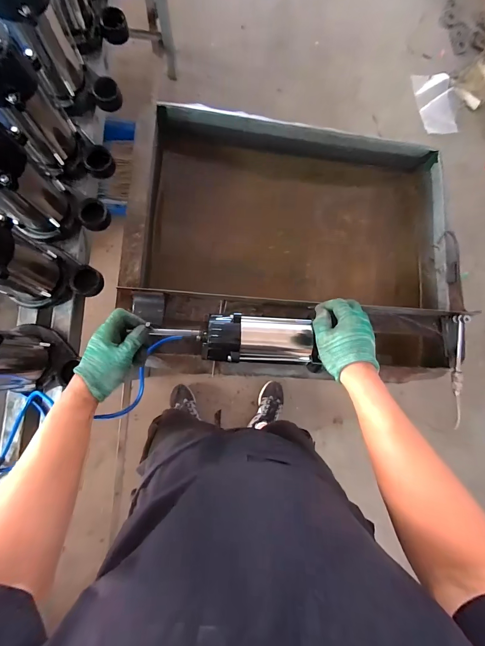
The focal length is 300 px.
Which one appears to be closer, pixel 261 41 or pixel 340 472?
pixel 340 472

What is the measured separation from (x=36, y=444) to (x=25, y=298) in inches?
11.87

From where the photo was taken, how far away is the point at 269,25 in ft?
5.72

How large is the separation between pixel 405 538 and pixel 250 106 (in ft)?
6.30

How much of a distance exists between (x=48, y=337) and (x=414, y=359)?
0.87 m

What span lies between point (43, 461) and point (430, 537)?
1.479 ft

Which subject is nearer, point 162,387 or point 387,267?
point 387,267

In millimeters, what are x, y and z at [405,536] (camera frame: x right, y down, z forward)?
(191, 251, 354)

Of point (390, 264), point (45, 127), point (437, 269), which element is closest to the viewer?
point (45, 127)

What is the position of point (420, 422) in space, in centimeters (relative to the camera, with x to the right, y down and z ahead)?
(82.4, 46.0, 139.4)

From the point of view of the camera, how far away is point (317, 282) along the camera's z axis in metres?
0.91

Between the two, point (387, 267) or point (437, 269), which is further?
point (387, 267)

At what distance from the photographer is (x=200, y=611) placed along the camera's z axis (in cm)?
19.3

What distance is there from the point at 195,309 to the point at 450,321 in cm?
56.4

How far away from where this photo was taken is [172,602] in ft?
0.65

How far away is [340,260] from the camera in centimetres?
92.8

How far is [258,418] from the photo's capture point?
134.4 cm

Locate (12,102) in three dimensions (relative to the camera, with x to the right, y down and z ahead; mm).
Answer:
(-331, -318, 433)

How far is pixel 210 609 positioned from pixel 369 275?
90.7cm

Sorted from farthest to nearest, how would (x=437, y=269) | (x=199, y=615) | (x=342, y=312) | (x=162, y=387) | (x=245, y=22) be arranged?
1. (x=245, y=22)
2. (x=162, y=387)
3. (x=437, y=269)
4. (x=342, y=312)
5. (x=199, y=615)

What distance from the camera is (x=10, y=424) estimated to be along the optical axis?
54.9 centimetres

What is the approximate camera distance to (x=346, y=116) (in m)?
1.77

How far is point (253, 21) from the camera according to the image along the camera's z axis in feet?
5.71
